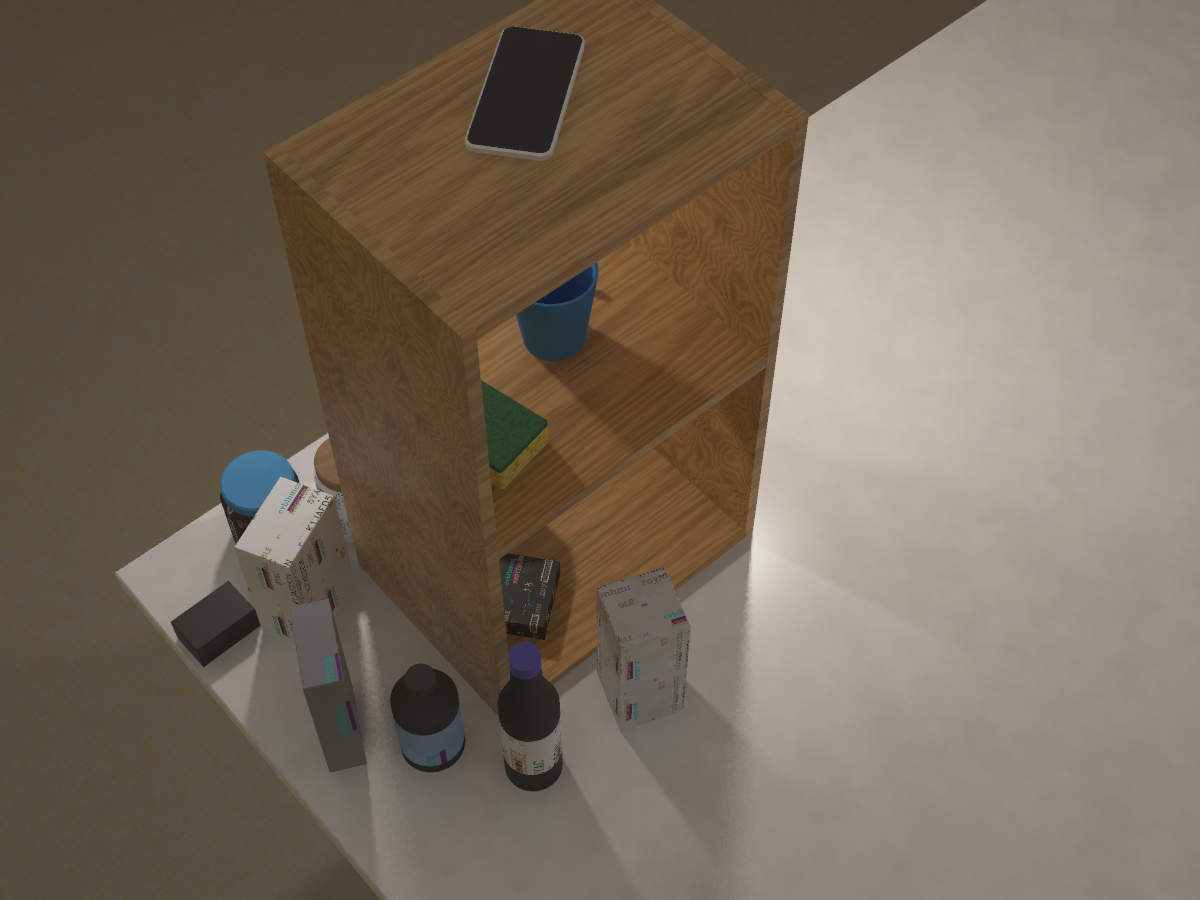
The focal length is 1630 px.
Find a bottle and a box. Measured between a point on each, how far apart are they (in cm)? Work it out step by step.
Bottle: pixel (428, 718), depth ≈ 159.4 cm
Box: pixel (294, 555), depth ≈ 163.1 cm
Offset in the image plane ≈ 20.9 cm
Depth offset = 163.1 - 159.4 = 3.7 cm
Distance = √(offset in the image plane² + depth offset²) = √(20.9² + 3.7²) = 21.2 cm
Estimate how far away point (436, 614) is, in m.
1.683
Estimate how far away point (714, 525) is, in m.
1.838
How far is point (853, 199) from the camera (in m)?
2.154
